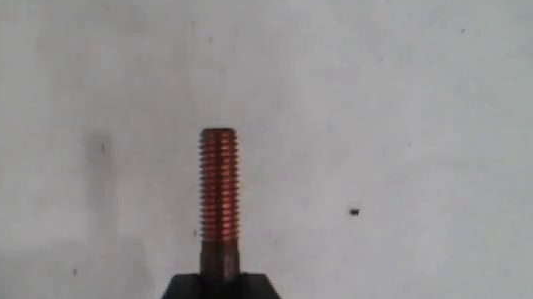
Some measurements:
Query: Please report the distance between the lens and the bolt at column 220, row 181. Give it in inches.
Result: I'd estimate 4.5 in.
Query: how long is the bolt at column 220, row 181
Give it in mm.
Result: That's around 34 mm.
